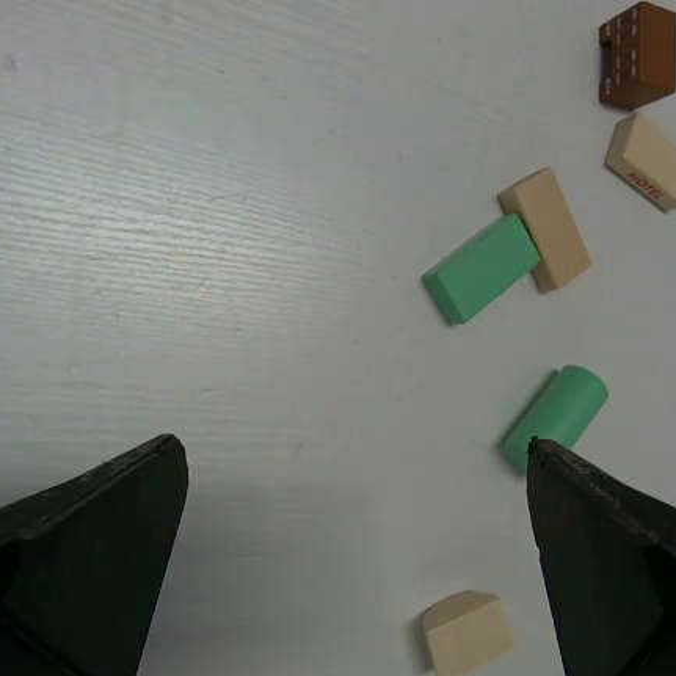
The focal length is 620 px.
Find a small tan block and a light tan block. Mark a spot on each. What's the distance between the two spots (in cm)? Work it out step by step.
Small tan block: pixel (466, 626), depth ≈ 31.4 cm
Light tan block: pixel (535, 196), depth ≈ 32.1 cm
Offset across the image ≈ 22.5 cm
Depth offset = 32.1 - 31.4 = 0.7 cm
Straight-line distance = √(offset across the image² + depth offset²) = √(22.5² + 0.7²) = 22.5 cm
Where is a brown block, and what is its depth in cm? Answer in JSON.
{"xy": [636, 38], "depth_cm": 33.3}
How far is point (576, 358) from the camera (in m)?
0.356
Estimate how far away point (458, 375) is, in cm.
32.1
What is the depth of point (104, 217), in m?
0.244
